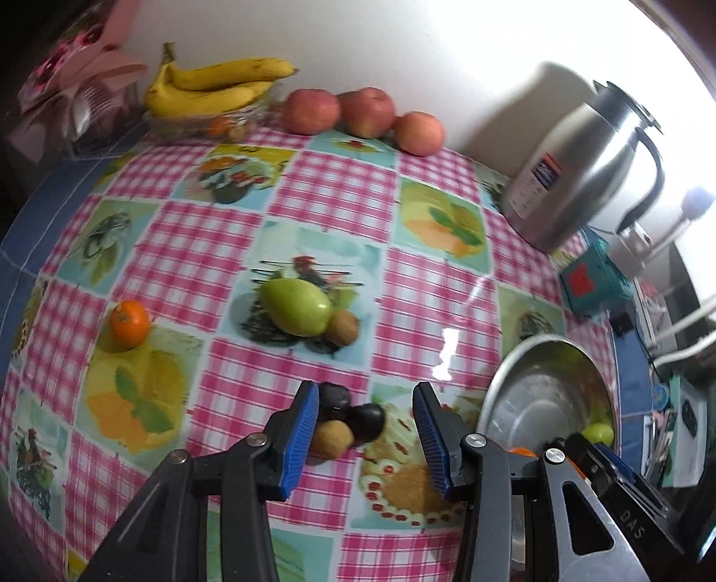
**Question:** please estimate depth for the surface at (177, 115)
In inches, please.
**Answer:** 8.6 in

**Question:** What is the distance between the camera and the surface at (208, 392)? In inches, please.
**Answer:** 6.8 in

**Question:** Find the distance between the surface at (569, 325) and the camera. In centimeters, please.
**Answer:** 28.4 cm

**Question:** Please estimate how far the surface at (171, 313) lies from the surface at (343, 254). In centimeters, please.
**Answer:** 16.0 cm

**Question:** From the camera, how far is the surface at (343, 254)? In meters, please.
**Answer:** 0.244 m

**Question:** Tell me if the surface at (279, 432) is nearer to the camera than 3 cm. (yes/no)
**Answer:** no

